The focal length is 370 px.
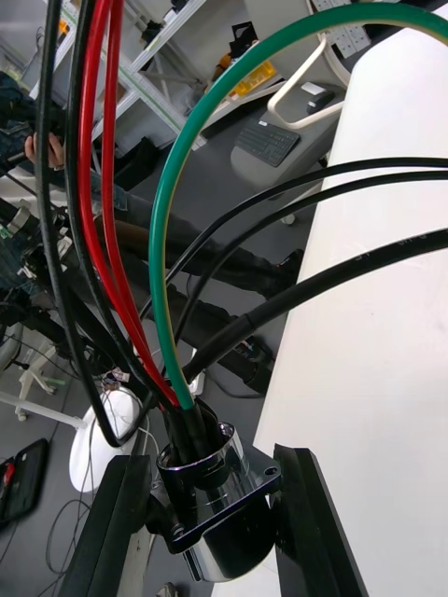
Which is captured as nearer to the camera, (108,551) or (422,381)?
(108,551)

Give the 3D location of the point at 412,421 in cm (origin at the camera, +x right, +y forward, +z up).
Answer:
(17.6, 33.5, -11.5)

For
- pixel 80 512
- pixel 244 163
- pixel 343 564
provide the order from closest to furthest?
pixel 343 564, pixel 244 163, pixel 80 512

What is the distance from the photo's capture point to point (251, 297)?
176.9 centimetres

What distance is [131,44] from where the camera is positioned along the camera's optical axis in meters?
2.849

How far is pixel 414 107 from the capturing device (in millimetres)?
541

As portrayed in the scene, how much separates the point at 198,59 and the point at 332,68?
7.515ft

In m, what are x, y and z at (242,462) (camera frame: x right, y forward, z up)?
(0.006, 0.095, -0.043)

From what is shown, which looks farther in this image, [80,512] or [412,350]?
[80,512]

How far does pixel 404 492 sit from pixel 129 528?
12.65 inches

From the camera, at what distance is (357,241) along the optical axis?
490 millimetres

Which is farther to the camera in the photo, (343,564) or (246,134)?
(246,134)

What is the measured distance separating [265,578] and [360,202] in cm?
47.1

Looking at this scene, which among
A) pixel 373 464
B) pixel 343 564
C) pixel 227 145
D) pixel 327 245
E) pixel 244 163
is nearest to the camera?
pixel 343 564

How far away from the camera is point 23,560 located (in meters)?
1.941

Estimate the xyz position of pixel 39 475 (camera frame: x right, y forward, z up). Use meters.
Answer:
(-1.116, 2.235, -1.102)

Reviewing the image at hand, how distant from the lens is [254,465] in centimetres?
9.7

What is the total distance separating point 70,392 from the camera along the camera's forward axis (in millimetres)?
2497

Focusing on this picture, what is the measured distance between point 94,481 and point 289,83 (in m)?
1.850

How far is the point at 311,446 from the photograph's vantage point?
1.281 feet

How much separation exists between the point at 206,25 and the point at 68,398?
8.982ft

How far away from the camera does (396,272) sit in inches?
16.79

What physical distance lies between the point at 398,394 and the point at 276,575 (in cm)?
20.9
